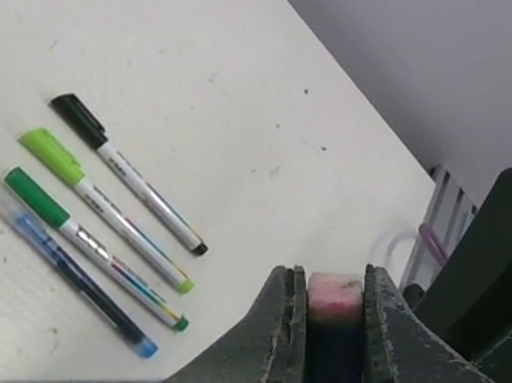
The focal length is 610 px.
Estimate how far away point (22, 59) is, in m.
0.39
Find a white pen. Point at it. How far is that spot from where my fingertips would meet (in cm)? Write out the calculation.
Where the fingertips would meet: at (339, 280), depth: about 14.9 cm
White pen: at (39, 140), depth: about 36.4 cm
Ahead = object depth - fingertip depth = 36.4 - 14.9 = 21.5 cm
Right of the fingertips: about -18.2 cm
Down from the fingertips: about -5.9 cm
Distance = sqrt(ahead^2 + right^2 + down^2) = sqrt(21.5^2 + (-18.2)^2 + (-5.9)^2) = 28.8 cm
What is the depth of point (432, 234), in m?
0.65
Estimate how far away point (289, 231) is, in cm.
50.5
